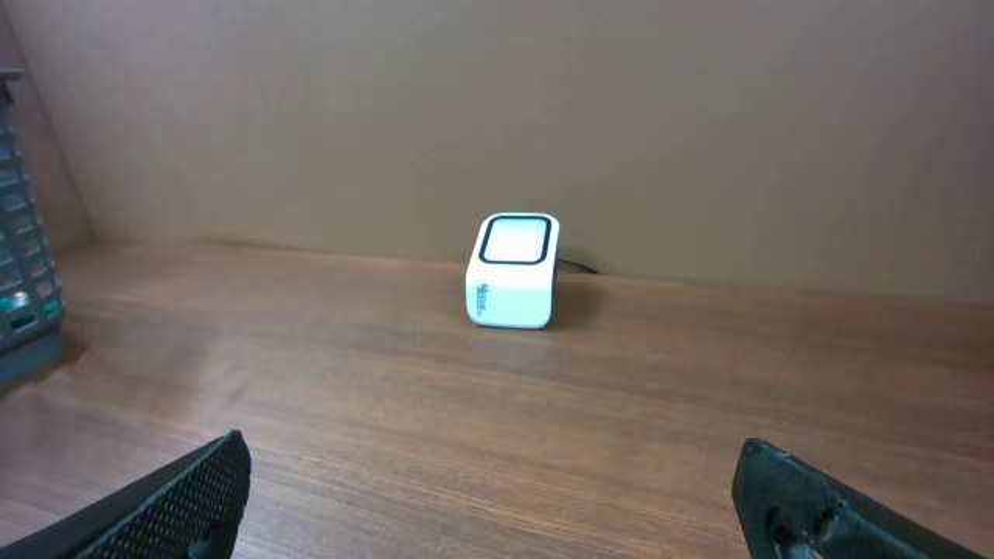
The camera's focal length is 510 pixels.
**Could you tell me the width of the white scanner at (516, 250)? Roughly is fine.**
Around 9 centimetres, I'd say.

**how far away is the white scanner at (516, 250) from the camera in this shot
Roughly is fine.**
I'd say 54 centimetres.

